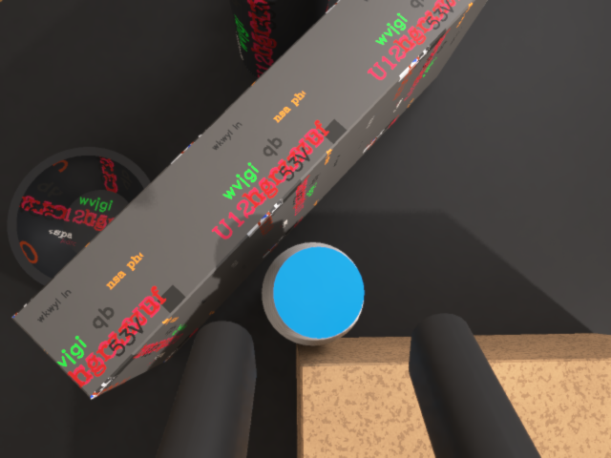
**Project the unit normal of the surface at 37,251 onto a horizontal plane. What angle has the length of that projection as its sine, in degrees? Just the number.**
55

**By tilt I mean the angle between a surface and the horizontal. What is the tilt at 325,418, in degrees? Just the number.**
0

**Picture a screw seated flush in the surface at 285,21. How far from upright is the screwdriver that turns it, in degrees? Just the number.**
90

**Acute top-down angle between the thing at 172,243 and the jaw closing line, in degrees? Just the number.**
45

